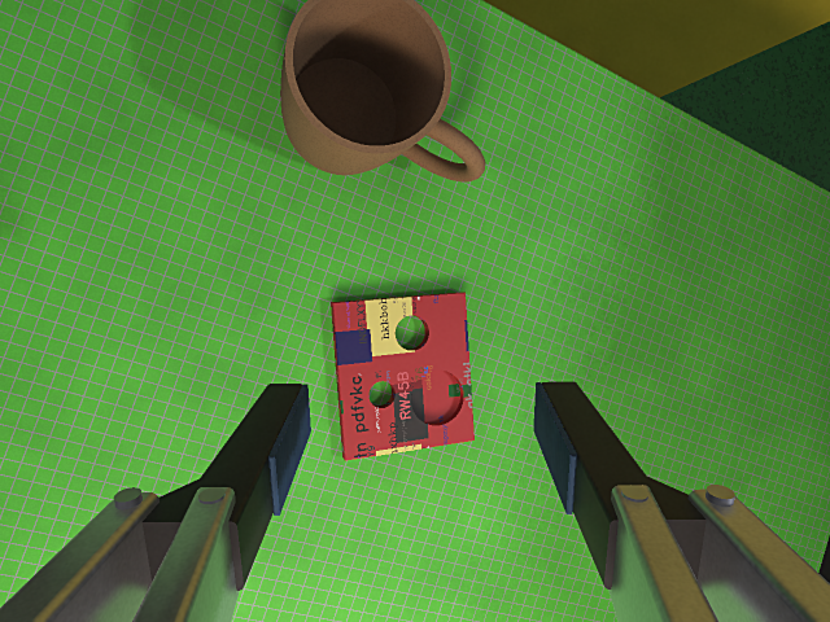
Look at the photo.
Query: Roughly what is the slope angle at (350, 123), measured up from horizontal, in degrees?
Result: 0
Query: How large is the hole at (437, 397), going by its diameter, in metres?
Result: 0.03
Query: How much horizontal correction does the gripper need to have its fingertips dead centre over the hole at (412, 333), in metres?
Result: 0.05
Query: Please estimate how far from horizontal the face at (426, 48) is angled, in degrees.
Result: 89
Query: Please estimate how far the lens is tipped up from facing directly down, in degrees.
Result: 17
